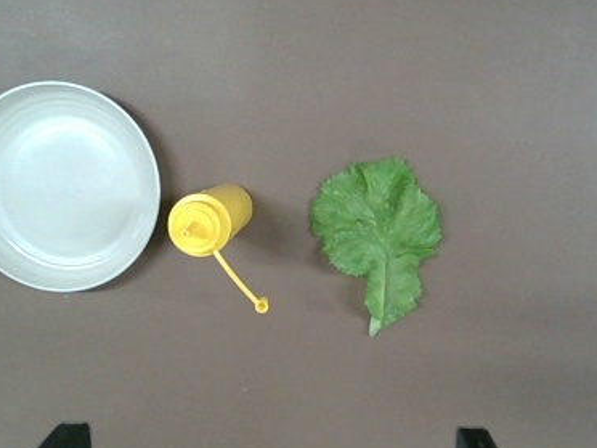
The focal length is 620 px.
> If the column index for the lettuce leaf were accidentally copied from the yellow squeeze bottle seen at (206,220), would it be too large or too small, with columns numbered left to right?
too small
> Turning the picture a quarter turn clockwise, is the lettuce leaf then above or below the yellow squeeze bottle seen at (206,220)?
below
